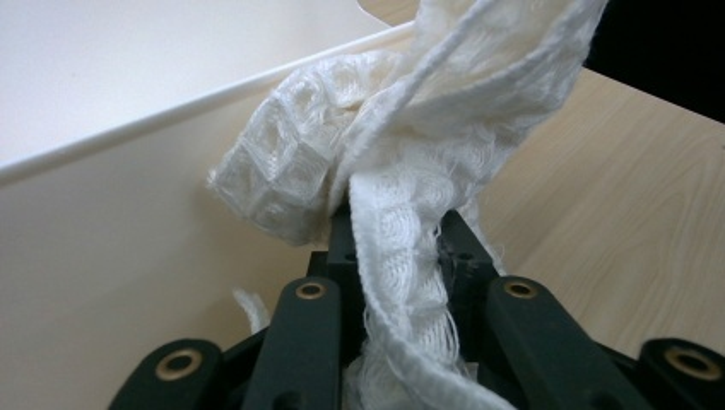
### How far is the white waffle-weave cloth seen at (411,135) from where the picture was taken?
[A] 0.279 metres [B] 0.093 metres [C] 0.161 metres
[B]

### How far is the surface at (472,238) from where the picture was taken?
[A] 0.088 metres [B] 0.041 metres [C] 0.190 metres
[A]

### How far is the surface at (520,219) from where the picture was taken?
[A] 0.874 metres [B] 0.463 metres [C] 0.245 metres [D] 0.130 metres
[C]

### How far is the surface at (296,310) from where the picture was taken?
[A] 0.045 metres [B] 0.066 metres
[B]

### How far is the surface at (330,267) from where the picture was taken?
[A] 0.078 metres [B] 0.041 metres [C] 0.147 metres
[A]

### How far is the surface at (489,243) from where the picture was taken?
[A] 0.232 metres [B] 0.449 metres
[A]

